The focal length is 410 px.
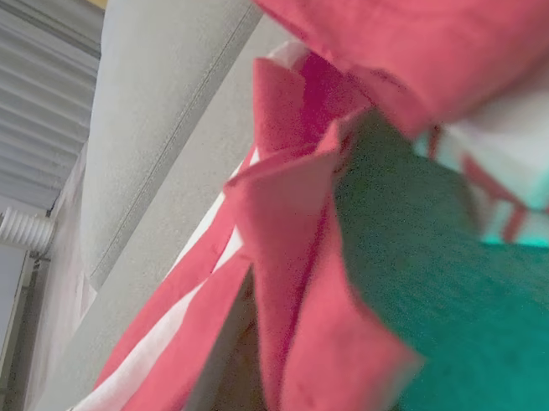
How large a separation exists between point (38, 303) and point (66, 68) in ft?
6.12

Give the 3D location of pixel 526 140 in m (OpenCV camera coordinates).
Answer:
(0.045, -0.012, 0.071)

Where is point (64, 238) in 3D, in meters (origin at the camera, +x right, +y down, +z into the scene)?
(-1.450, 0.226, 2.897)

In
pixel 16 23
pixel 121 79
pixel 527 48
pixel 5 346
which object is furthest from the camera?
pixel 16 23

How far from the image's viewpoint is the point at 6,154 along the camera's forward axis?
3.60 metres

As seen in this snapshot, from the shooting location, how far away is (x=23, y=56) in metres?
3.24

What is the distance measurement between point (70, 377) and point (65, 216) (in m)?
3.11

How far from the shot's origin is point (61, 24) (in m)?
3.20

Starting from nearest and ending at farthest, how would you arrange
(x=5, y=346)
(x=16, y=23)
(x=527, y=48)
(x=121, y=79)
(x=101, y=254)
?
(x=527, y=48) < (x=101, y=254) < (x=121, y=79) < (x=5, y=346) < (x=16, y=23)

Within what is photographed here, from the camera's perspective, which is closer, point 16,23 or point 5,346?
point 5,346

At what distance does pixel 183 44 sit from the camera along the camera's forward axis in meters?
0.51

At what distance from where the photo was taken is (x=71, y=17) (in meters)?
3.19

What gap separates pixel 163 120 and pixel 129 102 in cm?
12.3

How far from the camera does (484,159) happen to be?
0.08 m

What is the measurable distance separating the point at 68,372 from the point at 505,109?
40.8 centimetres

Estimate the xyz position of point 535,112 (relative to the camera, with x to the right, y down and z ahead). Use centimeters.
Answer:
(4.7, -1.7, 7.2)

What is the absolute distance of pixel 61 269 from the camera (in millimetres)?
2584

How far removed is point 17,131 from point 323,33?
4.09 meters

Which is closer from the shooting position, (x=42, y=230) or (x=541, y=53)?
(x=541, y=53)

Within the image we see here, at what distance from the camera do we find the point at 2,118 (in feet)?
11.26

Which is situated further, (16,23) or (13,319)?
(16,23)

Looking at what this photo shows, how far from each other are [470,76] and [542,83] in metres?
0.01

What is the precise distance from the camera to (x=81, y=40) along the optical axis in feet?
10.82
